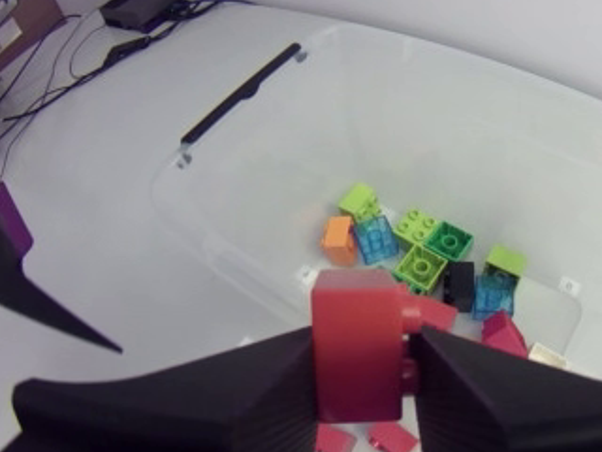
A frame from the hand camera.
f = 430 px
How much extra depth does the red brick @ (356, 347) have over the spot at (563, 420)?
0.05 m
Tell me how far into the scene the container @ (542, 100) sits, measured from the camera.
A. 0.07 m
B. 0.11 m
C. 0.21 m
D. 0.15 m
C
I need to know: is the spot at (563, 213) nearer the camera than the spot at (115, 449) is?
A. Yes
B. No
B
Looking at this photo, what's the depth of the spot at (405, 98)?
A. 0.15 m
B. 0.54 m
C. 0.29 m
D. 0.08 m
C
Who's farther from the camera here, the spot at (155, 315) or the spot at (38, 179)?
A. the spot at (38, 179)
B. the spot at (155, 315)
A
